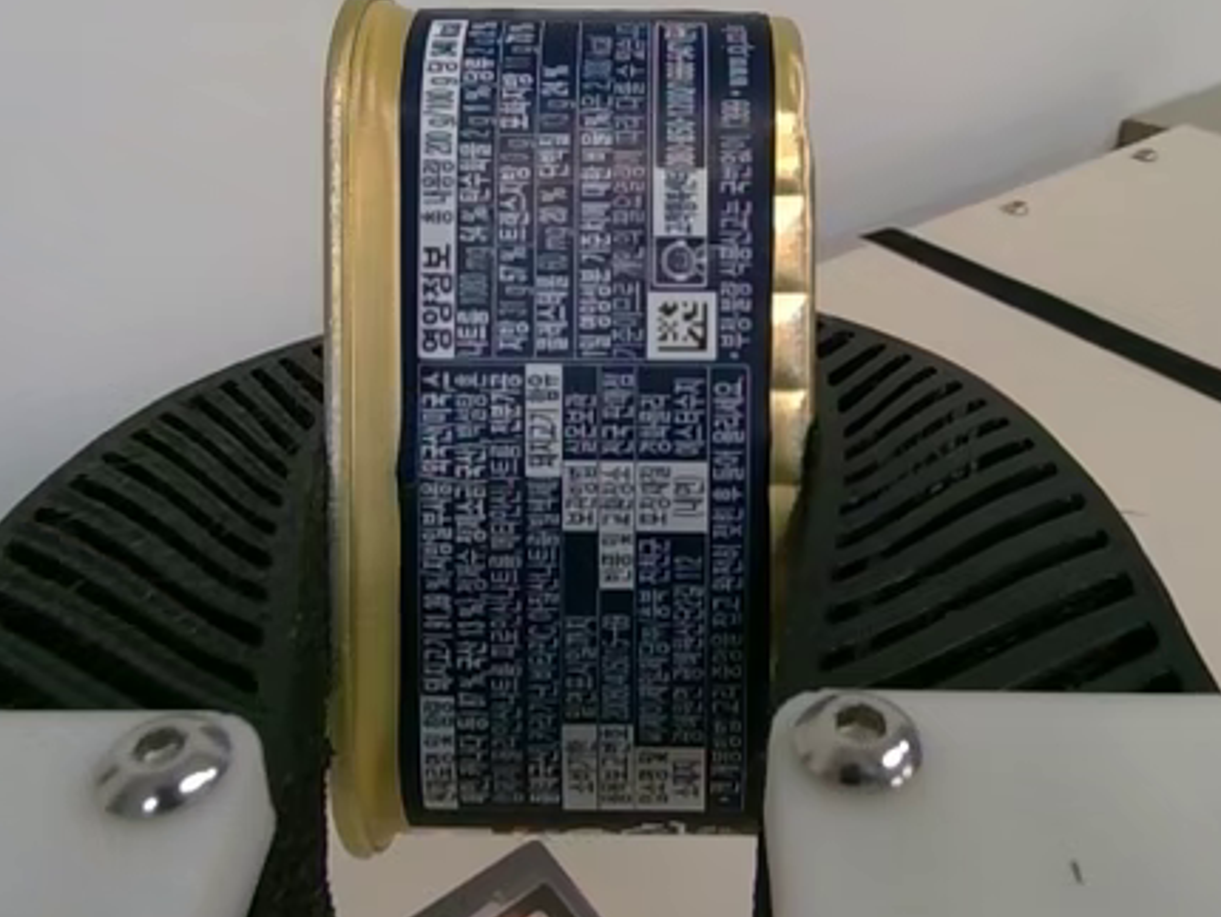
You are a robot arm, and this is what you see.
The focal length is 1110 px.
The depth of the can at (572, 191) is 10.3 centimeters.
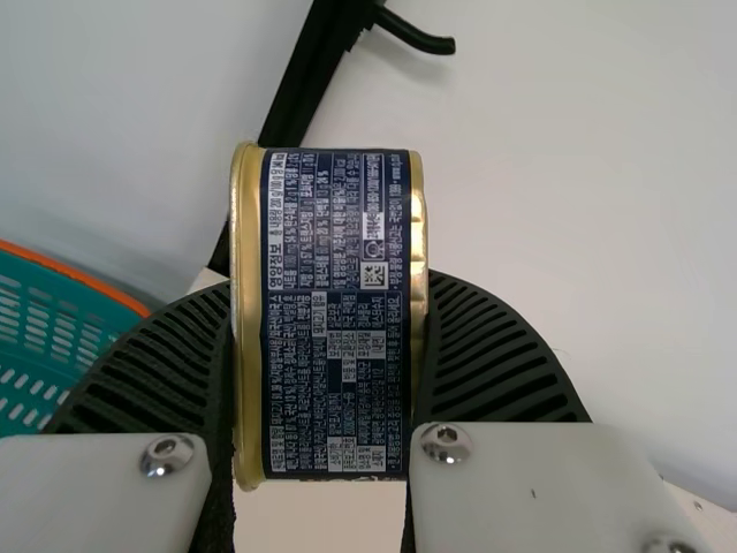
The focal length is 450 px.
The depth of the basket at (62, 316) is 57.2 centimeters.
